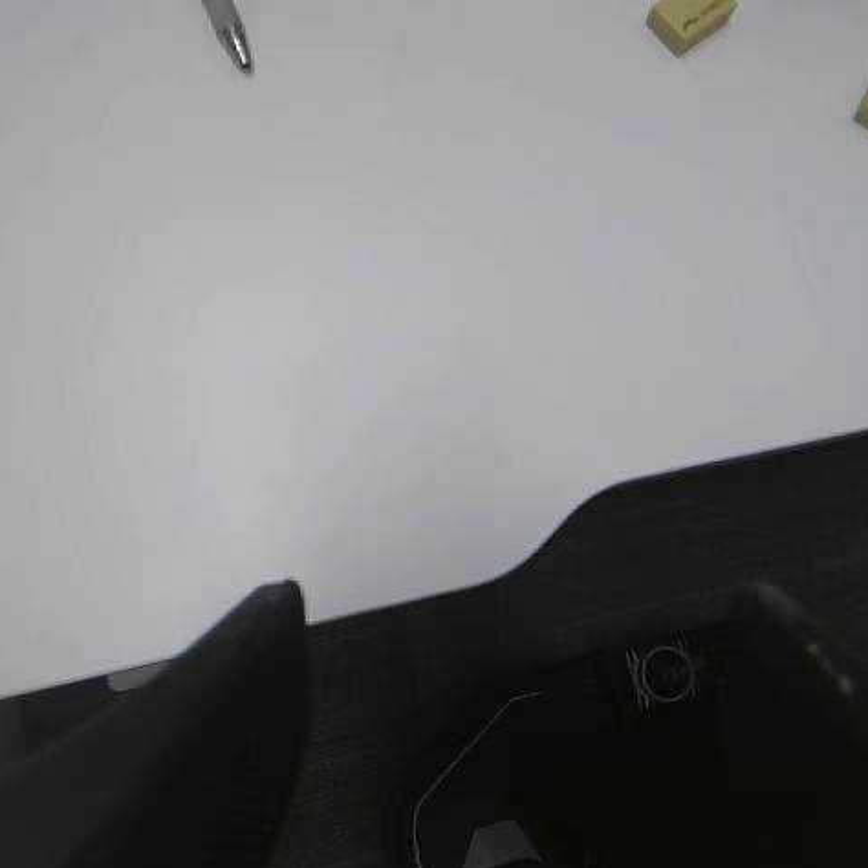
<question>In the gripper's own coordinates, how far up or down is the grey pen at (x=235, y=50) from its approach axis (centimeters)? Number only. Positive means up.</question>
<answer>7.8</answer>
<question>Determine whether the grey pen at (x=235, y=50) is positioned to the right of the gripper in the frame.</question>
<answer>No.</answer>
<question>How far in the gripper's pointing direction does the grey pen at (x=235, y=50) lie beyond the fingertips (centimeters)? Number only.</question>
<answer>27.3</answer>
